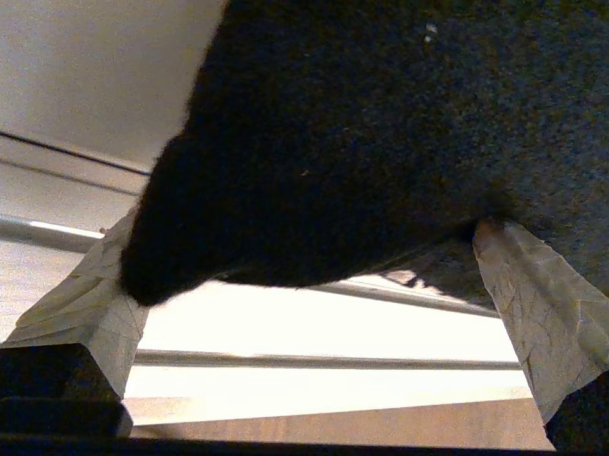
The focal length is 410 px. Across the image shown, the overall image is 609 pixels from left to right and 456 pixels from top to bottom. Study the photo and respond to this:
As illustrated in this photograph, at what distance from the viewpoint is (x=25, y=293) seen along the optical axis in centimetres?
14.1

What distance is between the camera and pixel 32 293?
142 millimetres

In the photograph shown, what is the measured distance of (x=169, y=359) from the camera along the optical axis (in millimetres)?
176

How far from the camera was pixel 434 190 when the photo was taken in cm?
13.8

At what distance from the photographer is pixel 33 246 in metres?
0.138
